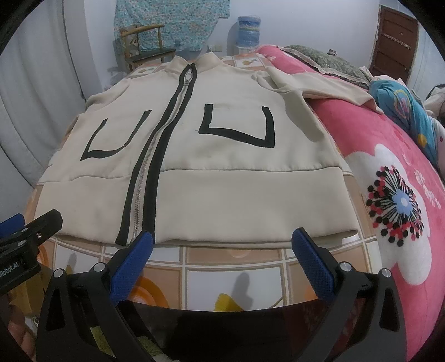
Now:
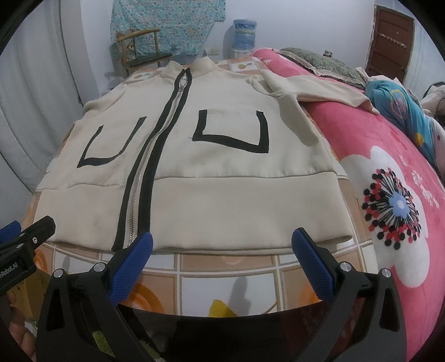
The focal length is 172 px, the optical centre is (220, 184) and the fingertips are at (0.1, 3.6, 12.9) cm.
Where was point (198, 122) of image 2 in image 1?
[204, 115]
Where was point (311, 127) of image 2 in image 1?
[317, 124]
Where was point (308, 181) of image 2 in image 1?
[314, 175]
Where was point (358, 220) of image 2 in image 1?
[363, 215]
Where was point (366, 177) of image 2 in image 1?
[371, 174]
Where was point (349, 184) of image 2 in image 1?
[354, 181]
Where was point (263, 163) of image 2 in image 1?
[270, 157]
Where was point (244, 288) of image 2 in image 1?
[247, 284]
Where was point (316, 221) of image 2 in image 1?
[322, 215]
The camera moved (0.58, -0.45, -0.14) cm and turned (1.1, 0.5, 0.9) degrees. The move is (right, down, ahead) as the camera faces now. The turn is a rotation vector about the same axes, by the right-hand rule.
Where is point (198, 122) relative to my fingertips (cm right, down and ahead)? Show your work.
Same point in image 1: (204, 115)
Lens distortion: small
Corrected for the turn = (204, 115) rotated by (-1.1, -0.5, -0.9) degrees = (202, 119)
Disparity in x = 202 − 198 = 4 px, too small to triangulate
Depth ≈ 28.1 cm
Right of the camera ≈ -3.8 cm
Down from the camera ≈ -10.6 cm
From the fingertips = (right, down, depth) − fingertips = (-3.8, -10.6, 28.1) − (0.1, 3.6, 12.9) = (-3.9, -14.2, 15.2) cm
Between the fingers? no
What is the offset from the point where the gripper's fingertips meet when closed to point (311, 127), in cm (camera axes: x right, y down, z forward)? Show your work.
Same point in image 1: (317, 124)
Lens distortion: too large to triangulate
Depth ≈ 23.2 cm
Right of the camera ≈ 14.3 cm
Down from the camera ≈ -8.8 cm
From the fingertips = (right, down, depth) − fingertips = (14.3, -8.8, 23.2) − (0.1, 3.6, 12.9) = (14.2, -12.4, 10.3) cm
Between the fingers? no
